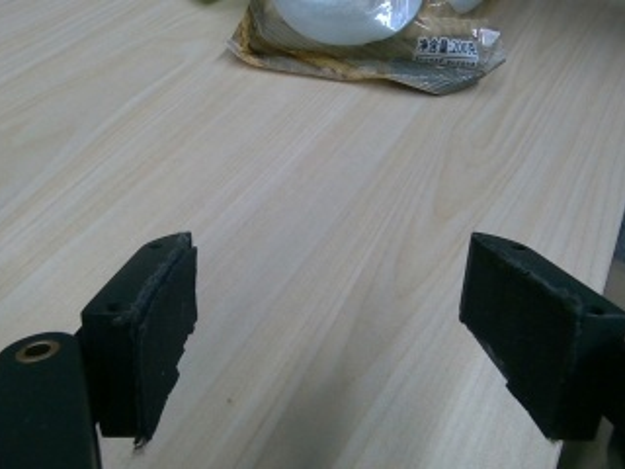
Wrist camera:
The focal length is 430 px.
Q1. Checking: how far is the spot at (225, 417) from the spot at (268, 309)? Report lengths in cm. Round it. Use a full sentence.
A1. Measured in 3D, the distance from the spot at (225, 417) to the spot at (268, 309) is 4cm.

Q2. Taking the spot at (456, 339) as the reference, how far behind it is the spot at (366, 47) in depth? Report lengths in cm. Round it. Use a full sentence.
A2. The front-to-back separation from the spot at (456, 339) back to the spot at (366, 47) is 6cm.

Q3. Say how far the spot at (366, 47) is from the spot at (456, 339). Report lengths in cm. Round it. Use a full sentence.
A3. The segment joining the spot at (366, 47) and the spot at (456, 339) has a length of 15cm.

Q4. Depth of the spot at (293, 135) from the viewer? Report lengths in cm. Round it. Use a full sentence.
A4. Seen from the camera, the spot at (293, 135) lies at a depth of 21cm.

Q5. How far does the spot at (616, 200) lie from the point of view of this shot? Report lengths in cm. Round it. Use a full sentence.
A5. The spot at (616, 200) has a depth from the camera of 20cm.

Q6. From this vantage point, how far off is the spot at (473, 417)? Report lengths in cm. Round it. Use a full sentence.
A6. Judging by eye, the spot at (473, 417) is 14cm from the camera.

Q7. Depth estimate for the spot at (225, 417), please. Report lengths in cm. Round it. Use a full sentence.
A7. From where the picture was taken, the spot at (225, 417) is about 14cm away.

